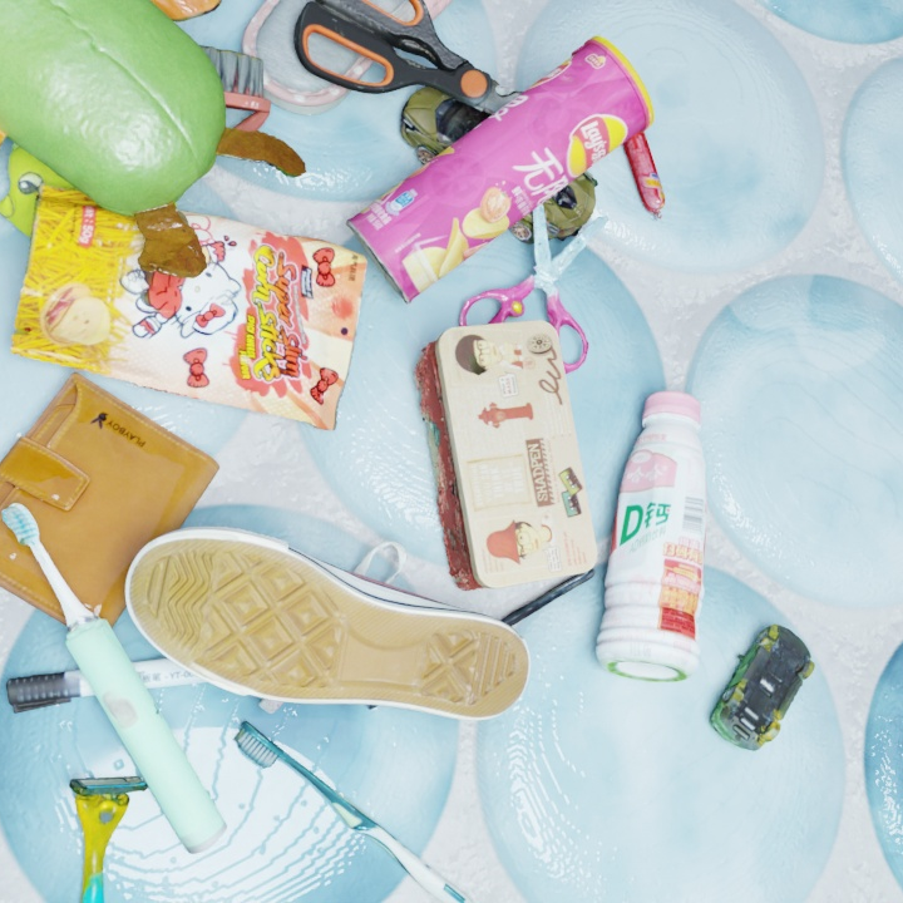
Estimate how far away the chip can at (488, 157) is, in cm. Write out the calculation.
Edges: (381, 265), (637, 73)
Actual span across the line of sight ≈ 21.6 cm
Apparent span = √((637 - 381)² + (265 - 73)²) = 320 px
Focal length ≈ 1150 px
Distance from the camera = focal length · actual span / apparent span = 1150 · 21.6 / 320 = 77.6 cm
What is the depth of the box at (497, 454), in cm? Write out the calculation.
Edges: (481, 324), (528, 585)
Actual span across the line of sight ≈ 17.5 cm
Apparent span = √((528 - 481)² + (585 - 324)²) = 265 px
Distance from the camera = focal length · actual span / apparent span = 1150 · 17.5 / 265 = 75.9 cm
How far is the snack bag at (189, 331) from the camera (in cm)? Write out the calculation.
Edges: (27, 261), (355, 338)
Actual span across the line of sight ≈ 21.3 cm
Apparent span = √((355 - 27)² + (338 - 261)²) = 337 px
Distance from the camera = focal length · actual span / apparent span = 1150 · 21.3 / 337 = 72.7 cm
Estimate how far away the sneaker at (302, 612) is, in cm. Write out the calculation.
Edges: (128, 569), (509, 706)
Actual span across the line of sight ≈ 24.2 cm
Apparent span = √((509 - 128)² + (706 - 569)²) = 405 px
Distance from the camera = focal length · actual span / apparent span = 1150 · 24.2 / 405 = 68.7 cm
